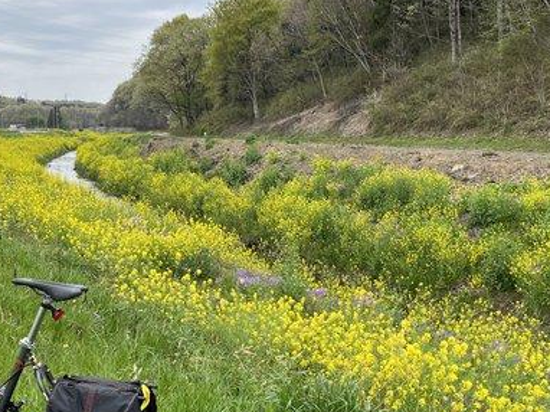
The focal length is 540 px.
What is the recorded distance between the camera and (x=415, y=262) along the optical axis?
10538 mm

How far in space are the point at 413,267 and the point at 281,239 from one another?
11.5 feet

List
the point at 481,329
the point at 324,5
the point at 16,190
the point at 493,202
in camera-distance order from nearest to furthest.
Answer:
1. the point at 481,329
2. the point at 493,202
3. the point at 16,190
4. the point at 324,5

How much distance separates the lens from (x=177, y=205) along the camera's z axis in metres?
18.3

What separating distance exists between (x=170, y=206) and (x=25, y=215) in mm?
6768

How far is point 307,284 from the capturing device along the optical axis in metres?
9.52

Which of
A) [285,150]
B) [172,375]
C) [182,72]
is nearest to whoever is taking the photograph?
[172,375]

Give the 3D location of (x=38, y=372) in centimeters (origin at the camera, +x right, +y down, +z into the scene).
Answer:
(-134, 94, 292)

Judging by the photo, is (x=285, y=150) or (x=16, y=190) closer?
(x=16, y=190)

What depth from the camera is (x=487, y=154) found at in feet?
56.8

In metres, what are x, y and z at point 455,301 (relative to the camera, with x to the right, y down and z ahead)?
(3.02, 1.63, 9.45)

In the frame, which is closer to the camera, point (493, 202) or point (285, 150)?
point (493, 202)

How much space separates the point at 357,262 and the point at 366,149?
1095 cm

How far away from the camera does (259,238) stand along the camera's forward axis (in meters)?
14.1

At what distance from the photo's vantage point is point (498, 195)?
12177mm

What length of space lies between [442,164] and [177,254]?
1012 cm

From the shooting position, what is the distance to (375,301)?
7881mm

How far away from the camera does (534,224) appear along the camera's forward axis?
11.2 metres

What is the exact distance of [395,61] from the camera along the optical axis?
126ft

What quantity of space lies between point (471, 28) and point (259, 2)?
69.8 feet

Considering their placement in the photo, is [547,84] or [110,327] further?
[547,84]

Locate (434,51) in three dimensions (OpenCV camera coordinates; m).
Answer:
(10.21, -10.04, 36.88)

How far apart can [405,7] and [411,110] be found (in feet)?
34.8
